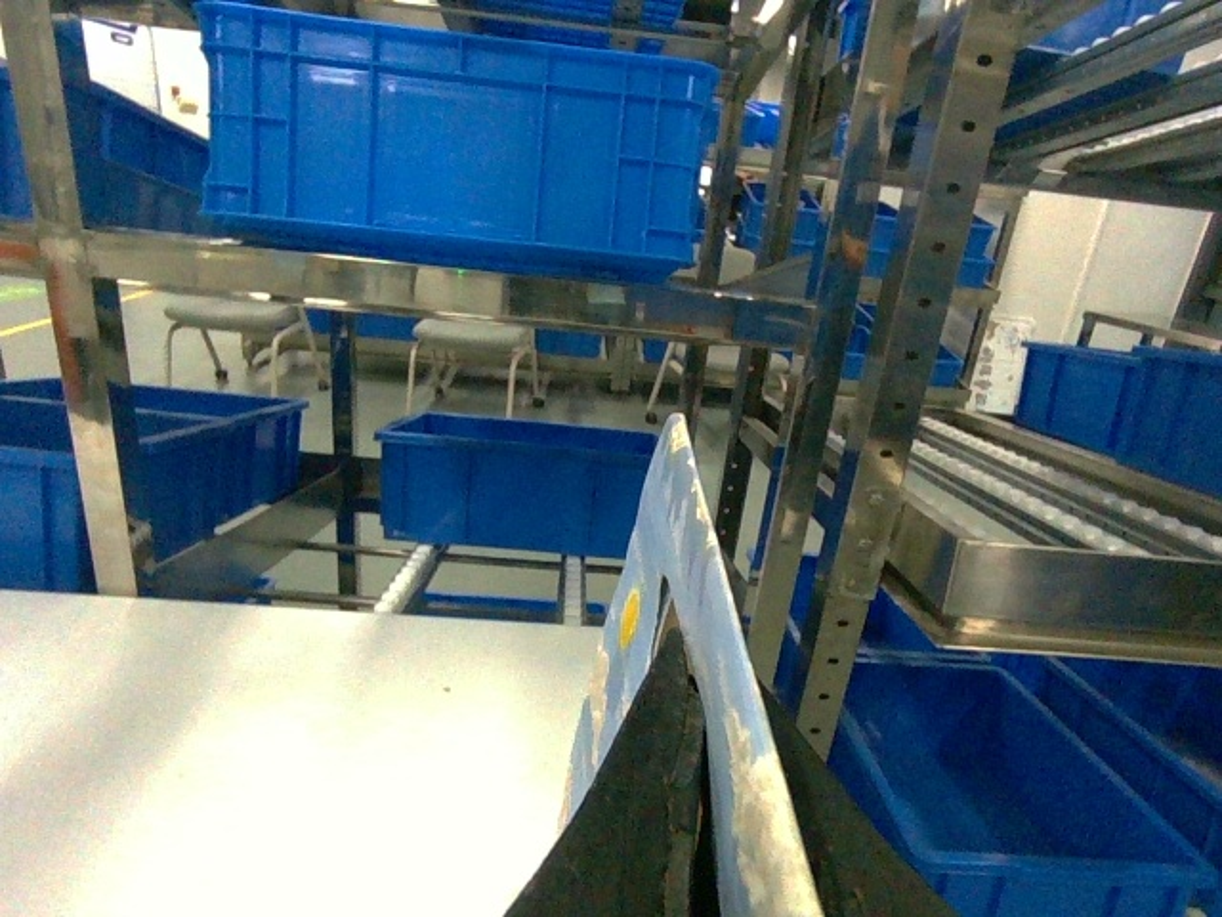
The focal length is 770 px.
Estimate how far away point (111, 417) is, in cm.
68.8
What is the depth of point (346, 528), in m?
1.476
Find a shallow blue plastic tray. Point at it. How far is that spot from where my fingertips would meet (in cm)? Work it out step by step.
Where the fingertips would meet: at (695, 647), depth ≈ 10.1 cm
Shallow blue plastic tray: at (554, 163), depth ≈ 63.4 cm
Ahead = object depth - fingertip depth = 63.4 - 10.1 = 53.3 cm
Right of the fingertips ≈ -7.0 cm
Down from the fingertips ≈ -28.2 cm
Total distance = sqrt(ahead^2 + right^2 + down^2) = sqrt(53.3^2 + (-7.0)^2 + (-28.2)^2) = 60.7 cm
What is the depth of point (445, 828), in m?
0.536
